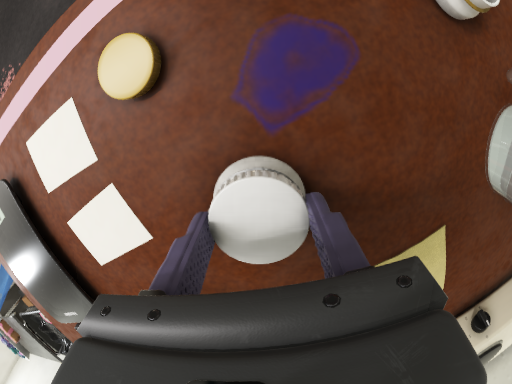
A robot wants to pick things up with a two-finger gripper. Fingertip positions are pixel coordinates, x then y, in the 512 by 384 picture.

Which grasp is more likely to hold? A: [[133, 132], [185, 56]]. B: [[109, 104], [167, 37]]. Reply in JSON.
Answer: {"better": "B", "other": "slips"}

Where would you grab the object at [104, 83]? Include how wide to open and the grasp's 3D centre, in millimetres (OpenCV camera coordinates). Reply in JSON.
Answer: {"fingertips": [[122, 113], [143, 20]], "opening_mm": 70, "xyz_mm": [-88, -88, 134]}

